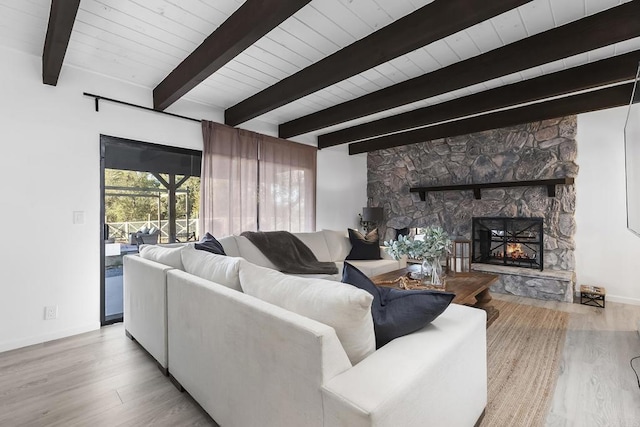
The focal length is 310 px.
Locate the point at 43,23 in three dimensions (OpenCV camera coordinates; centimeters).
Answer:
(-195, -134, 215)

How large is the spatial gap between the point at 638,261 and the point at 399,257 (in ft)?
10.7

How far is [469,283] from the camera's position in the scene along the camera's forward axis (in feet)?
9.50

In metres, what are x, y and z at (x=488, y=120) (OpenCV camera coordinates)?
(2.23, -1.23, 4.04)

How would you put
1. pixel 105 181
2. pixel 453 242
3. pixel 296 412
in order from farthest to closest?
1. pixel 453 242
2. pixel 105 181
3. pixel 296 412

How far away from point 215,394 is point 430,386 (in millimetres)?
1051

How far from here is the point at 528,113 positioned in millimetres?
3717

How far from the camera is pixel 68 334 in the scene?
273 centimetres

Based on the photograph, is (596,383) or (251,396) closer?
(251,396)

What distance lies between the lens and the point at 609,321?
310 centimetres

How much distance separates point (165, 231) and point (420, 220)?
160 inches

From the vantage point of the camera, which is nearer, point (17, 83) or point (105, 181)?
point (17, 83)

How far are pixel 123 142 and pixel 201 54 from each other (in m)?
1.41

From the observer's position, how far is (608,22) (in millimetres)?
2016

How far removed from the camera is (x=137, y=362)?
2246 mm

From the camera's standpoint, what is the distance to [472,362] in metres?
1.37

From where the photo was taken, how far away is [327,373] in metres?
0.96

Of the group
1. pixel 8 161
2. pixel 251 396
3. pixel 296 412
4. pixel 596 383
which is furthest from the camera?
pixel 8 161

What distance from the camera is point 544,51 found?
2246 millimetres

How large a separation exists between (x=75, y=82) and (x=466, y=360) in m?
3.70

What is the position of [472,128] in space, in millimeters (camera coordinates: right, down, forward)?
(2092, -1166, 4188)

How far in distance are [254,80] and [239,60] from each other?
1.31ft

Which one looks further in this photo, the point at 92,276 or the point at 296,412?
the point at 92,276
